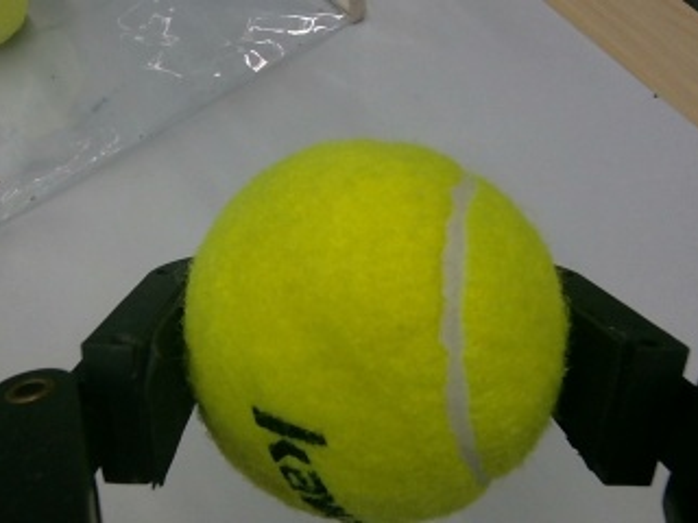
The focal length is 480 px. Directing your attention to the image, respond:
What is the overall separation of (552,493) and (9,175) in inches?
11.87

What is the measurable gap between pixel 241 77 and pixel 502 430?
253 millimetres

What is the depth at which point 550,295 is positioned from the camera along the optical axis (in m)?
0.070

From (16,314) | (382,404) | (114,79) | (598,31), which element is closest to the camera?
(382,404)

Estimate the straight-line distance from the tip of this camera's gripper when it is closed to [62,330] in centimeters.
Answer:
17.0

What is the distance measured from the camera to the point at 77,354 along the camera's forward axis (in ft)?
0.686

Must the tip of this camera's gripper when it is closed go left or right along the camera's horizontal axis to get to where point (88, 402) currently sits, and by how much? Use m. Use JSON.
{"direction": "left", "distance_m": 0.039}

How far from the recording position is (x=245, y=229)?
0.067m

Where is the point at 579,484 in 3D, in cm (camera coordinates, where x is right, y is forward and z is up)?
(9.5, 20.2, -9.3)

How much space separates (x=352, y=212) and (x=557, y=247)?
8.03 inches

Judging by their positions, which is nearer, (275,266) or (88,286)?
(275,266)

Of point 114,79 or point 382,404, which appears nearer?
point 382,404

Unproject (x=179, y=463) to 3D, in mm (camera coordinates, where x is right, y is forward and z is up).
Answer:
(-72, 196, -85)

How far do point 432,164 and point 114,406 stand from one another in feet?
0.190

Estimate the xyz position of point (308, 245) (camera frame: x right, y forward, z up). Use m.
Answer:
(-0.005, 0.061, 0.002)

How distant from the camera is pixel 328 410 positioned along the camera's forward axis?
6.0 cm

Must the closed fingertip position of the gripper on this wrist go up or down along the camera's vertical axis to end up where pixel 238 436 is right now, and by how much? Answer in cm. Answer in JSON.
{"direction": "down", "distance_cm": 1.9}

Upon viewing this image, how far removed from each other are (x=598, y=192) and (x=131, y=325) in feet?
0.807

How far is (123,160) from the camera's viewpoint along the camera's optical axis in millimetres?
245

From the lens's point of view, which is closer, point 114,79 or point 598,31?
point 114,79

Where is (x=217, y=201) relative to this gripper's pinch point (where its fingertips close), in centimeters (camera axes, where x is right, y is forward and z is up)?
(-6.9, 12.6, 3.7)

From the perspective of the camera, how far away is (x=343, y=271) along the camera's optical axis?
0.059m

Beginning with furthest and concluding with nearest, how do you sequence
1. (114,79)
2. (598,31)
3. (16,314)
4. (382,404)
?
(598,31)
(114,79)
(16,314)
(382,404)

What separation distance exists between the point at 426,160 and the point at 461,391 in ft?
0.107

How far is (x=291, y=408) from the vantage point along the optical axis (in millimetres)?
62

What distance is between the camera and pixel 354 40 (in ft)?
0.917

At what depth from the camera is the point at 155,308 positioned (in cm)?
7.5
